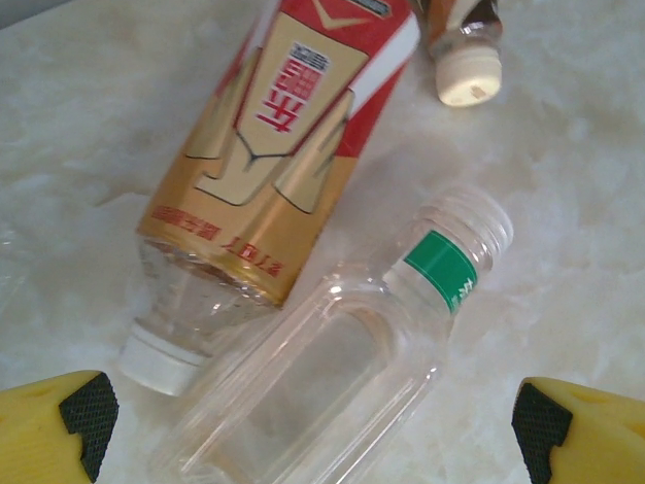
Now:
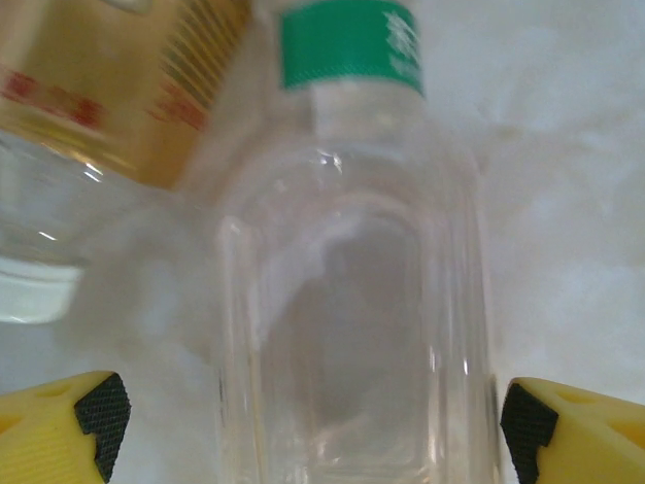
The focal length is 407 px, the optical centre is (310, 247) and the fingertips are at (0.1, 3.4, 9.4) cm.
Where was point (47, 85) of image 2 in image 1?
[264, 254]
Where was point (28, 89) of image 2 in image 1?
[254, 254]
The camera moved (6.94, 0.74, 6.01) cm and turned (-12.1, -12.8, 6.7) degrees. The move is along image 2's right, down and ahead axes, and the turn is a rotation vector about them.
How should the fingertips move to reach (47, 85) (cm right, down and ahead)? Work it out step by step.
Match in image 1: (264, 254)
Lens distortion: small
Corrected for the turn = (264, 254) rotated by (12.1, 12.8, -6.7) degrees = (351, 167)
Parallax in x = 351 - 47 = 304 px
Pixels from centre = 351 - 310 = 41 px
Depth = (focal length * move right - pixels from centre * move ahead) / parallax = (407 * 6.94 - 41 * 6.01) / 304 = (2824.58 - 246.41) / 304 = 2578.17 / 304 = 8.5 cm
Right of the camera = (x - centre x) * depth / focal length = (47 - 310) * 8.5 / 407 = -5.5 cm
Down from the camera = (y - centre y) * depth / focal length = (85 - 247) * 8.5 / 407 = -3.4 cm
Offset = (right, down, depth) - fingertips = (-5.5, -3.4, 8.5) - (0.1, 3.4, 9.4) = (-5.6, -6.8, -0.9) cm
Between the fingers? no
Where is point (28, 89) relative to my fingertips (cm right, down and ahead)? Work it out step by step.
Match in image 1: (254, 254)
Lens distortion: small
Corrected for the turn = (254, 254) rotated by (12.1, 12.8, -6.7) degrees = (341, 168)
Parallax in x = 341 - 28 = 313 px
Pixels from centre = 341 - 310 = 31 px
Depth = (focal length * move right - pixels from centre * move ahead) / parallax = (407 * 6.94 - 31 * 6.01) / 313 = (2824.58 - 186.31) / 313 = 2638.27 / 313 = 8.4 cm
Right of the camera = (x - centre x) * depth / focal length = (28 - 310) * 8.4 / 407 = -5.8 cm
Down from the camera = (y - centre y) * depth / focal length = (89 - 247) * 8.4 / 407 = -3.3 cm
Offset = (right, down, depth) - fingertips = (-5.8, -3.3, 8.4) - (0.1, 3.4, 9.4) = (-5.9, -6.7, -1.0) cm
Between the fingers? no
